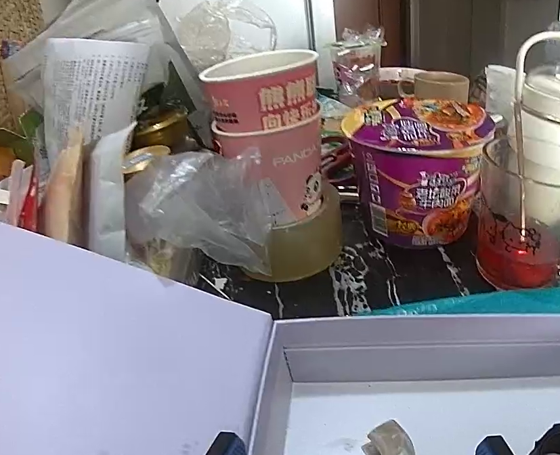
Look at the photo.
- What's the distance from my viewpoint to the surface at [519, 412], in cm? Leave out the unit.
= 19.5
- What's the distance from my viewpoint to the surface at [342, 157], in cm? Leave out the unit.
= 45.3
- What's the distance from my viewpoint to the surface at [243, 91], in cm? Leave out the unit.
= 27.2
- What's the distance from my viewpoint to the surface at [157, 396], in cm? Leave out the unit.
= 16.4
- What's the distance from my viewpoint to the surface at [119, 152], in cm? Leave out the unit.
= 25.4
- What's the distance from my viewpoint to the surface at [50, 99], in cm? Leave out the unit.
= 36.9
